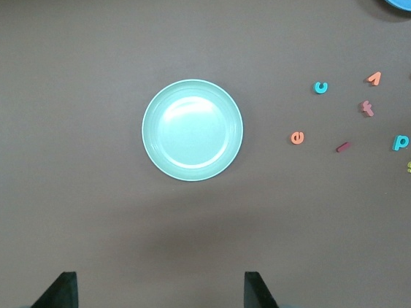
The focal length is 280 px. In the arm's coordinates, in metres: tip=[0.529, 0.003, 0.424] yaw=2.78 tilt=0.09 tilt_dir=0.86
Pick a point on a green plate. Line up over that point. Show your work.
Green plate: pixel (192, 130)
Going straight down, the gripper lands at: (181, 166)
Error right in the image ≈ 0.024 m
Error up in the image ≈ 0.073 m
Image right, in the arm's axes = (cos(yaw), sin(yaw)) = (cos(2.78), sin(2.78)) = (-0.935, 0.354)
Image up, in the arm's axes = (-sin(yaw), cos(yaw)) = (-0.354, -0.935)
Move = error right × image right + error up × image up = 0.024 × (-0.935, 0.354) + 0.073 × (-0.354, -0.935) = (-0.048, -0.060) m
New position = tip + move = (0.529, 0.003) + (-0.048, -0.060) = (0.481, -0.057) m
Distance to move = √((-0.048)² + (-0.060)²) = 0.077 m
Lined up before the move (within 0.02 m)? 0.077 ≥ 0.02, so no
